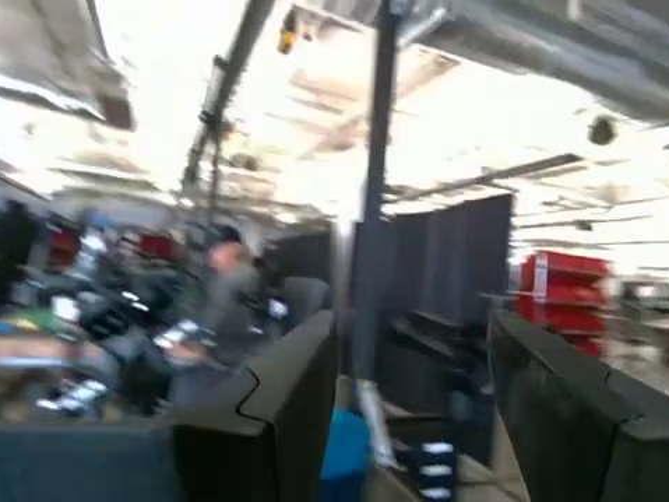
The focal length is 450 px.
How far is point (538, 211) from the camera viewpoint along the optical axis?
12.497ft

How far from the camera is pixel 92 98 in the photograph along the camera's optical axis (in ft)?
12.24

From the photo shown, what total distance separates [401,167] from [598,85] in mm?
1671

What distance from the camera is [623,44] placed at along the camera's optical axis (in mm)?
2337

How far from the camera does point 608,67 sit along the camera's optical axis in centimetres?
258.5

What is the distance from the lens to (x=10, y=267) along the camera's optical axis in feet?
12.34

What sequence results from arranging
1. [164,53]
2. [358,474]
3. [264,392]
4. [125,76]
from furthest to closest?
[125,76], [164,53], [358,474], [264,392]

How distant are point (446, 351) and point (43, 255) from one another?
10.220 feet

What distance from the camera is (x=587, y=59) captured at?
2540 millimetres

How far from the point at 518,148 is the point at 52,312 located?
132.65 inches

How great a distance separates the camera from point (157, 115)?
3811 mm

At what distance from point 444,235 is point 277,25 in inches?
65.43

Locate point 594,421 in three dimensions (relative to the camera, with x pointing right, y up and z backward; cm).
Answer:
(3.7, -2.4, -6.1)

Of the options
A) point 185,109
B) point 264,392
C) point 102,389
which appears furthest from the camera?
point 185,109

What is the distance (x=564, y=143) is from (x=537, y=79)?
0.89m

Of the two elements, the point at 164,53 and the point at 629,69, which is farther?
the point at 164,53

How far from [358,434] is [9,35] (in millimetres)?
3778

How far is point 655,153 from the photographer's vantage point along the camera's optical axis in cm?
323.6

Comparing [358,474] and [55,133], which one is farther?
[55,133]

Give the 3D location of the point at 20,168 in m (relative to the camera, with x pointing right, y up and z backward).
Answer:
(-2.551, 0.672, -3.929)

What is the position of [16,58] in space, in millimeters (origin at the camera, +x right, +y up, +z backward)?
(-2238, 1363, -3413)

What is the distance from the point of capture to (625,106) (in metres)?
2.84

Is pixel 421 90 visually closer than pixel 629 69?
No
